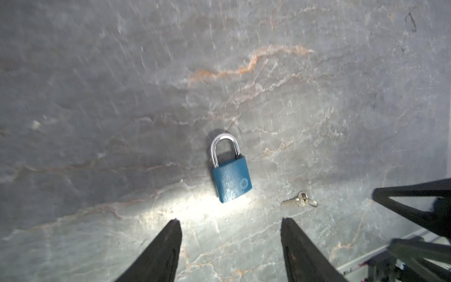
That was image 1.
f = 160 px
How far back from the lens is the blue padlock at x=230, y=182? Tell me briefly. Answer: Around 15.8 centimetres.
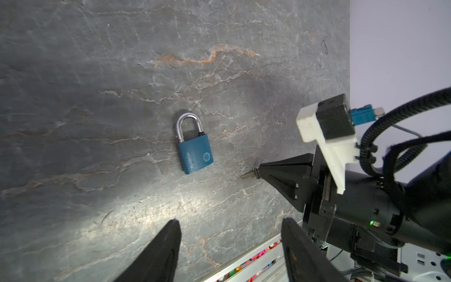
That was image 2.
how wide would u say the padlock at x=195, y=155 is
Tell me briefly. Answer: I'd say 3.7 centimetres.
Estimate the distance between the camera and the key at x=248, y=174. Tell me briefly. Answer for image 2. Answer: Close to 25.2 centimetres.
